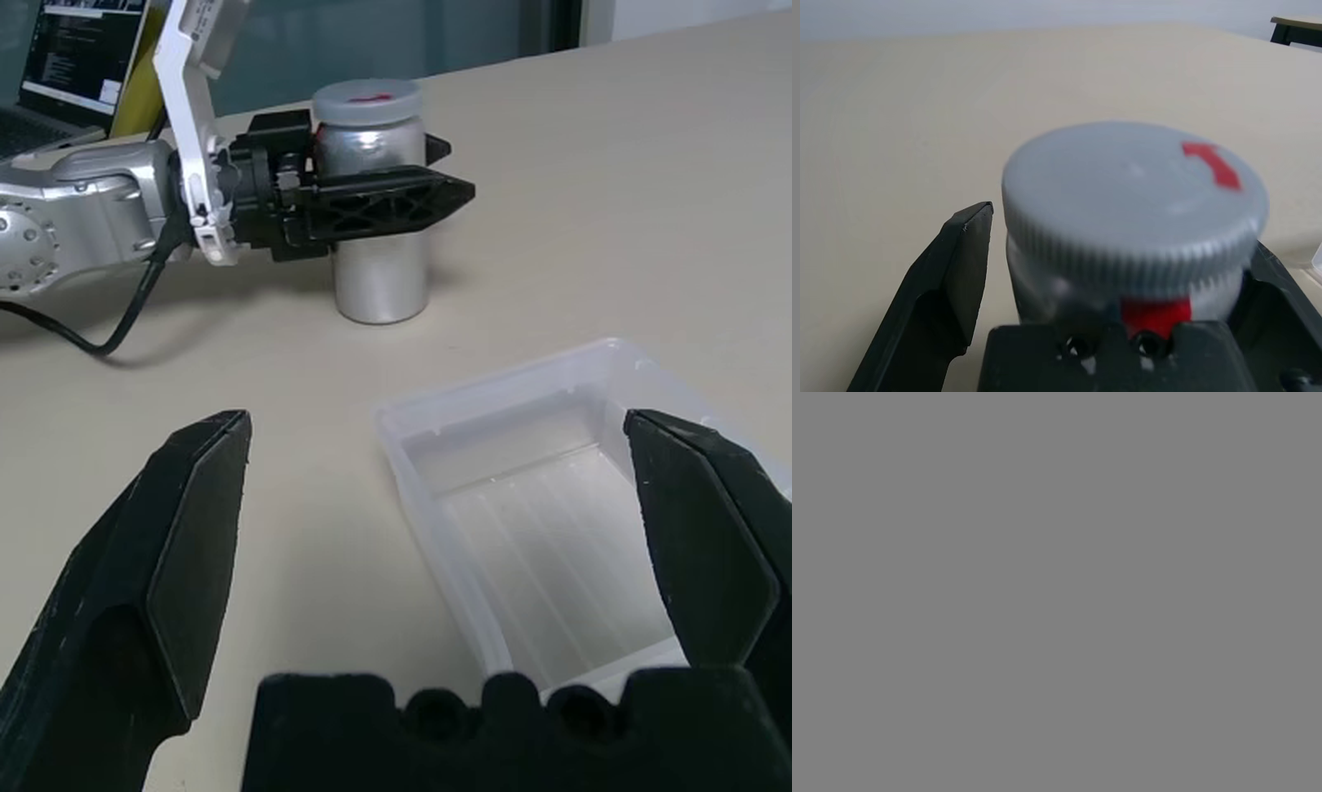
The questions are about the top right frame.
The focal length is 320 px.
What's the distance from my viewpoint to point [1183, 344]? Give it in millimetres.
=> 60 mm.
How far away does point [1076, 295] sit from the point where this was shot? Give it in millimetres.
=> 78 mm.
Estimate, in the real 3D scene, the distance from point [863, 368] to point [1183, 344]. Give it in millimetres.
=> 62 mm.
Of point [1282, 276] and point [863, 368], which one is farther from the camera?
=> Point [1282, 276].
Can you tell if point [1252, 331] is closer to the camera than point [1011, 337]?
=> No.
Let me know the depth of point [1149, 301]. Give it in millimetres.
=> 75 mm.
